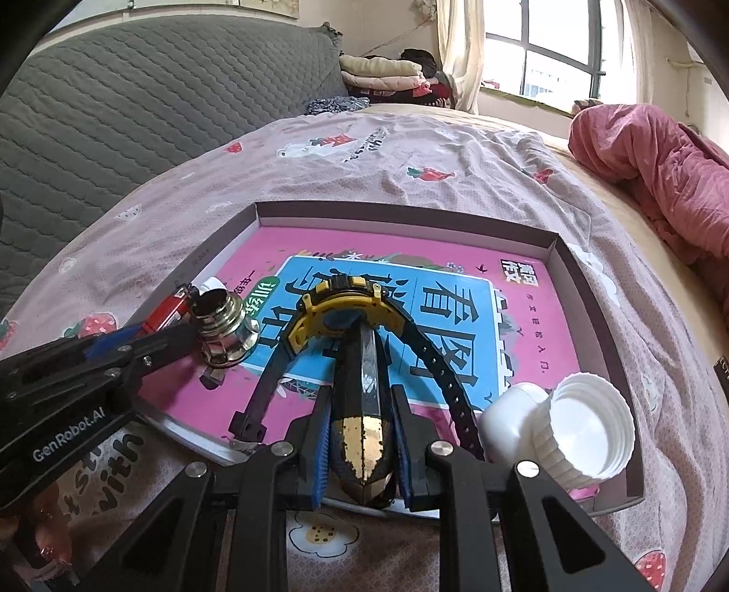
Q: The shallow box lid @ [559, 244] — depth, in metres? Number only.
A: 0.21
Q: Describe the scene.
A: A shallow box with a pink and blue printed inside sits on a bed with a patterned sheet, holding a shiny metal fitting, a black and yellow arched item and white plastic pieces. Black gripper parts reach in from the left and bottom. Behind are a grey quilted headboard, a pile of folded fabric, a window and pink bedding.
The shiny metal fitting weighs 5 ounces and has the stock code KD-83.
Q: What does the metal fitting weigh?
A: The metal fitting weighs 5 ounces.
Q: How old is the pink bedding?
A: I can't tell its age from a photo.
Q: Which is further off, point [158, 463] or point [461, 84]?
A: point [461, 84]
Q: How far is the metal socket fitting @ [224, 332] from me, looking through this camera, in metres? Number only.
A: 0.15
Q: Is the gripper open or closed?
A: It looks partly open, with a gap between the two black jaws at the bottom.
